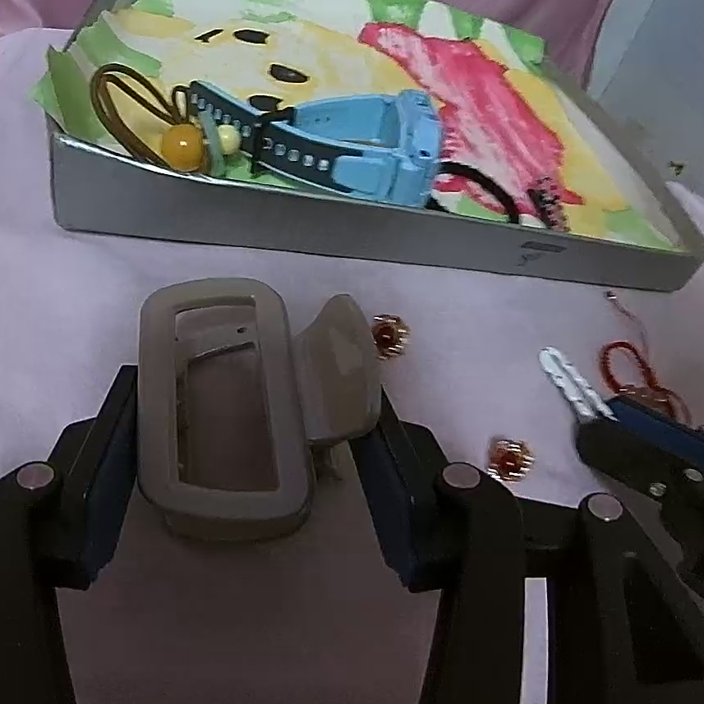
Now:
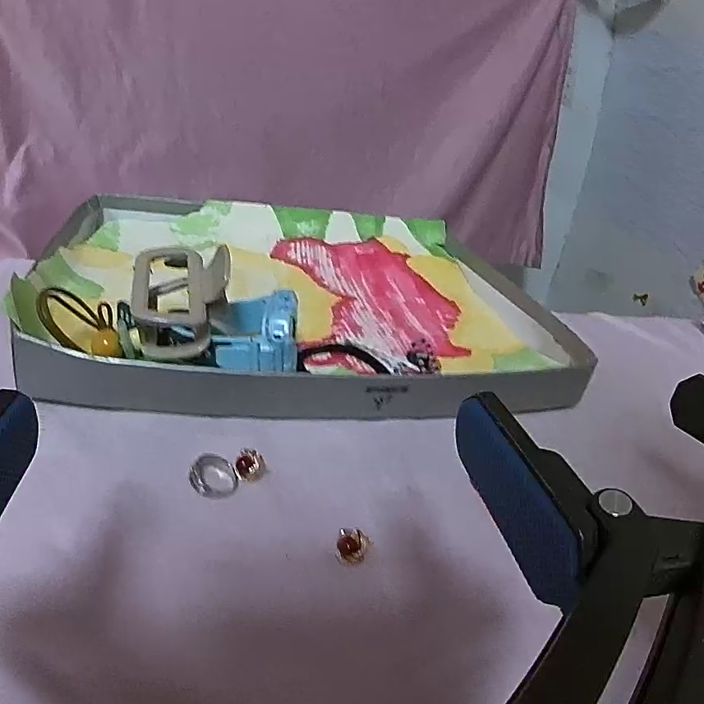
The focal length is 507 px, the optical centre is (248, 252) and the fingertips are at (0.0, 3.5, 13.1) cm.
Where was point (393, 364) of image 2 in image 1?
[519, 201]
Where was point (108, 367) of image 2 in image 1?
[199, 188]
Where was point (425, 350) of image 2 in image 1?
[551, 192]
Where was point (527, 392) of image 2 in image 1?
[650, 271]
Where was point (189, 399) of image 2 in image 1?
[300, 234]
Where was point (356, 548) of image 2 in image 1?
[518, 467]
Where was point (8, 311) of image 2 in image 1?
[44, 103]
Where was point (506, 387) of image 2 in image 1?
[641, 264]
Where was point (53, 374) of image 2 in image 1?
[117, 196]
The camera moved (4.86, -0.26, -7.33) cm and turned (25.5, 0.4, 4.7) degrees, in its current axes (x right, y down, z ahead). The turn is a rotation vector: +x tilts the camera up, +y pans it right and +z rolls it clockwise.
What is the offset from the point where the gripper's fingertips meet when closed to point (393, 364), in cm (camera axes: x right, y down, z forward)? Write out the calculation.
In image 1: (519, 201)
Lens distortion: too large to triangulate
Depth by eye: about 29.4 cm
Right of the camera: about 8.8 cm
Down from the camera: about 6.8 cm
From the fingertips = (right, down, depth) - fingertips = (8.8, 6.8, 29.4) - (0.0, 3.5, 13.1) = (8.8, 3.3, 16.3) cm
Would the fingertips close on that exact spot? no
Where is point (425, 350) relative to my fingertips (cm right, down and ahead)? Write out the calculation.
In image 1: (551, 192)
Lens distortion: too large to triangulate
Depth by eye: about 30.3 cm
Right of the camera: about 11.2 cm
Down from the camera: about 6.2 cm
From the fingertips = (right, down, depth) - fingertips = (11.2, 6.2, 30.3) - (0.0, 3.5, 13.1) = (11.2, 2.7, 17.2) cm
Would the fingertips close on that exact spot? no
